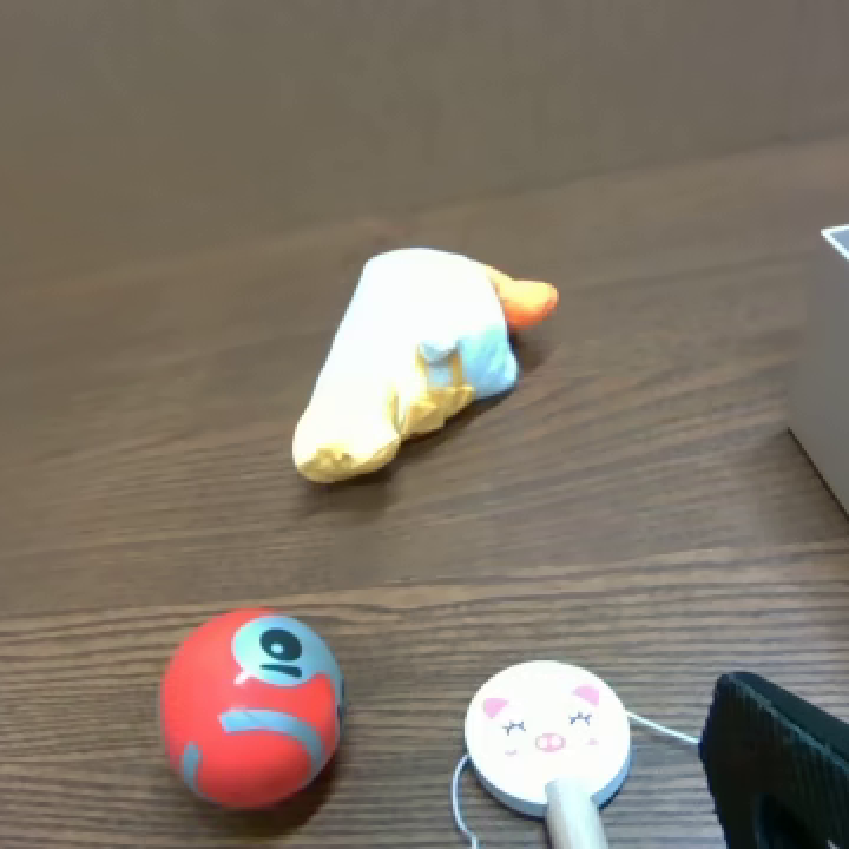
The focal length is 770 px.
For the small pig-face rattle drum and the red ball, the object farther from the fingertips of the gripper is the small pig-face rattle drum.
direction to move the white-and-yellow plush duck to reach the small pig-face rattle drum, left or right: right
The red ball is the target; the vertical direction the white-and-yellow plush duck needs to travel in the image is down.
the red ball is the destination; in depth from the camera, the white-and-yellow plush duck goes closer
